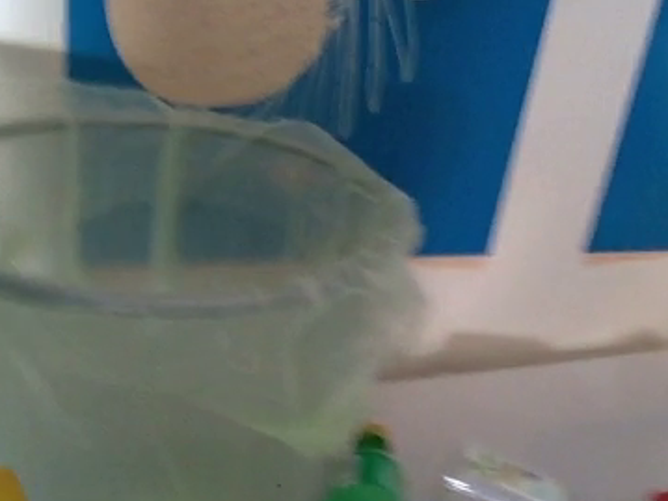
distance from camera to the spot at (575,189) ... 76.3 centimeters.
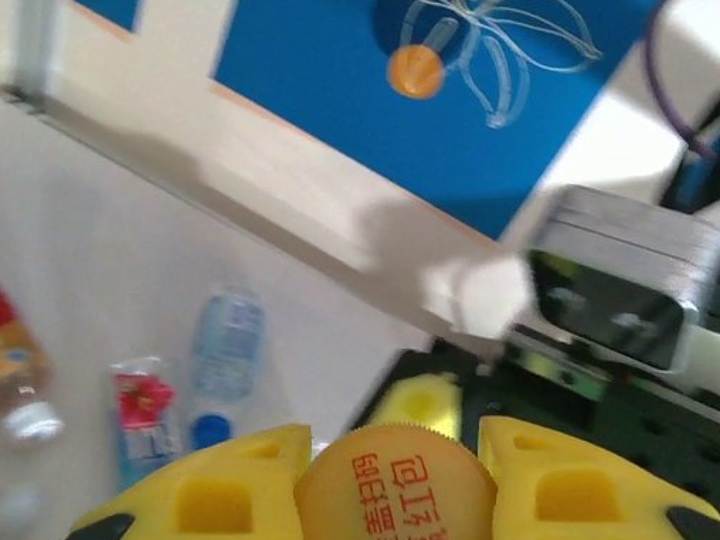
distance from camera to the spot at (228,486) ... 7.1 centimeters.
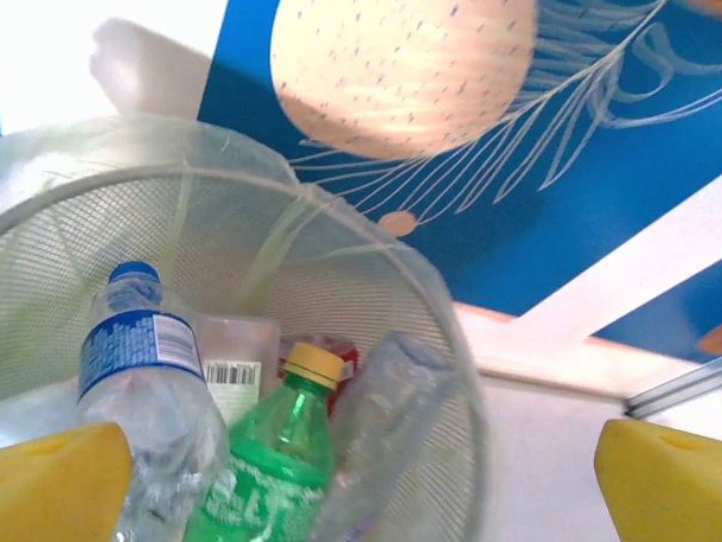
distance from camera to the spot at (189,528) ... 21.2 centimeters.
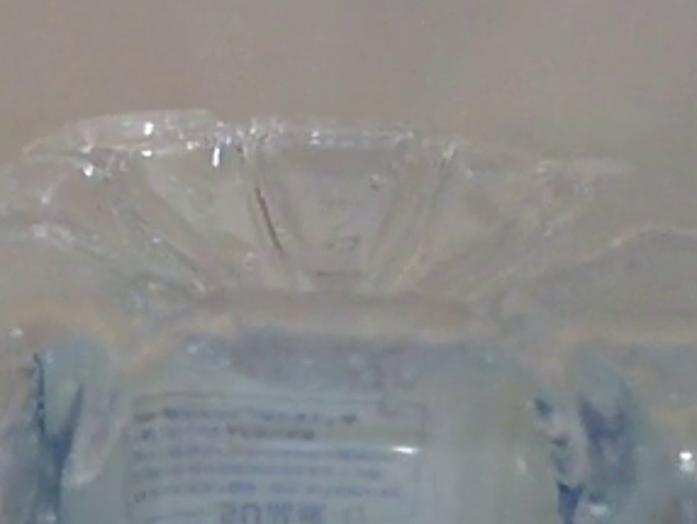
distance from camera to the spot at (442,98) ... 21.3 centimeters.
